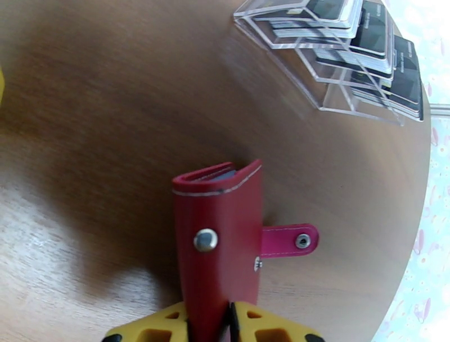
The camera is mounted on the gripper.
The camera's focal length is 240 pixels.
Which direction, right or left, must x grow across the image so that the metal stud gets a smaller x than the credit cards at 403,84?
=> right
Is it correct to say that the metal stud sits nearer to the camera than the credit cards at 403,84?
=> yes
For 'the gripper does not have the credit cards at 403,84 on its ___ side' to be accurate in the camera view, which word goes in the blank, left or right?
=> left
With y growing downward, would a filter keeping objects whose y is smaller than the y of the credit cards at 403,84 keep the metal stud?
=> no
If depth keying removed only the more distant of the credit cards at 403,84 and the metal stud, would the metal stud disappear from the picture?
=> no
